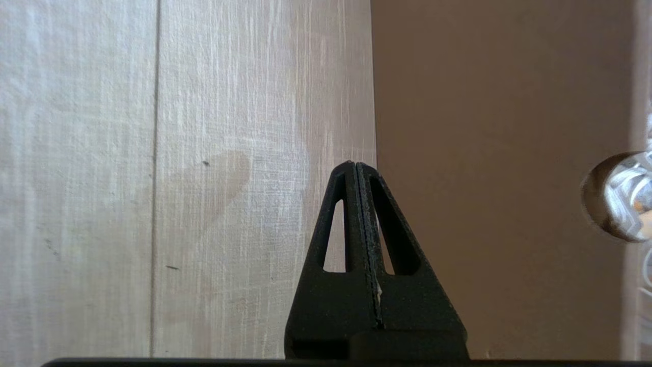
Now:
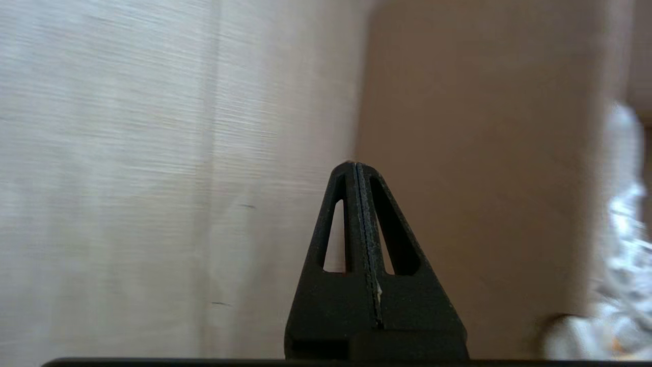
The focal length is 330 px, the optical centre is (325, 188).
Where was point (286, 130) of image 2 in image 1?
[248, 86]
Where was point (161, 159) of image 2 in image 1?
[103, 111]
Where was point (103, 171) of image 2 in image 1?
[32, 121]
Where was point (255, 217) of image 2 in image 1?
[214, 180]
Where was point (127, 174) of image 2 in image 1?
[62, 125]
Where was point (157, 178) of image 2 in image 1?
[99, 132]
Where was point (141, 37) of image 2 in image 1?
out of view
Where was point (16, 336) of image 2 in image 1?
out of view
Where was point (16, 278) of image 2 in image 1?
out of view
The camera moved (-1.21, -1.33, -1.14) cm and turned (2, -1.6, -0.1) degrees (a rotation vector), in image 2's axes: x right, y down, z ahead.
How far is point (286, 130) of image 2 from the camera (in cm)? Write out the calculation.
Match in image 1: (248, 86)
Lens distortion: small
With the camera's turn undone = (248, 86) rotated by (-2, 1.6, 0.1) degrees = (259, 99)
Disparity in y = 99 − 130 = -31 px
Pixels from centre = 99 − 188 = -89 px
Depth = (focal length × move down − pixels from centre × move ahead) ÷ disparity = (330 × (-1.33) − (-89) × (-1.14)) ÷ (-31) = (-438.9 − 101.46) ÷ (-31) = -540.36 ÷ (-31) = 17.4 cm
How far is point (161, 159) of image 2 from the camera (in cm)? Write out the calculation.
Match in image 1: (103, 111)
Lens distortion: small
With the camera's turn undone = (103, 111) rotated by (-2, 1.6, 0.1) degrees = (118, 124)
Disparity in x = 118 − 161 = -43 px
Pixels from centre = 118 − 325 = -207 px
Depth = (focal length × move right − pixels from centre × move ahead) ÷ disparity = (330 × (-1.21) − (-207) × (-1.14)) ÷ (-43) = (-399.3 − 235.98) ÷ (-43) = -635.28 ÷ (-43) = 14.8 cm
